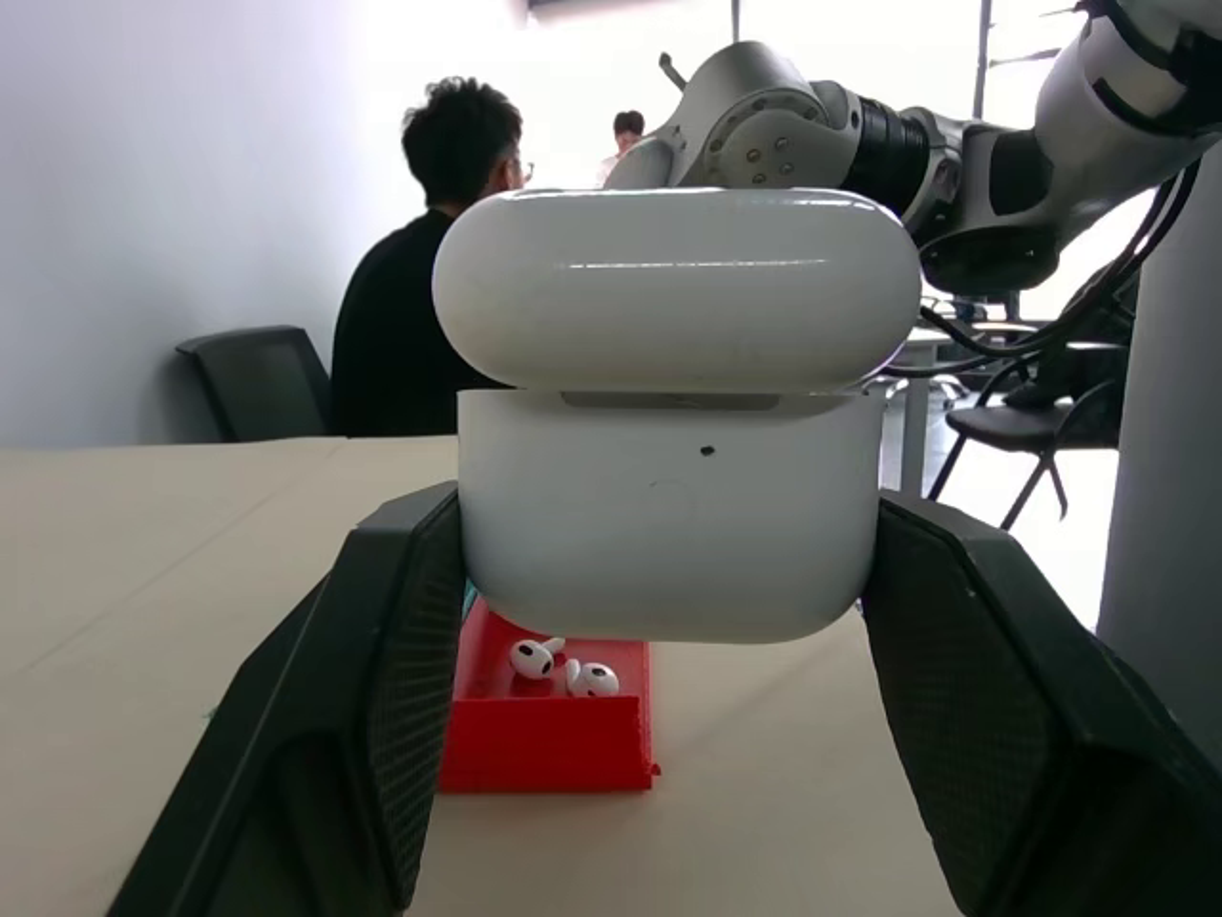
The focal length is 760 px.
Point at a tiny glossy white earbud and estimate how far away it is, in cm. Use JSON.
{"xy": [592, 679], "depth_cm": 31.2}
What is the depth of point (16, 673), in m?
0.370
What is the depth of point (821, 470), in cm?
8.5
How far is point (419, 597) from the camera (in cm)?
7.5
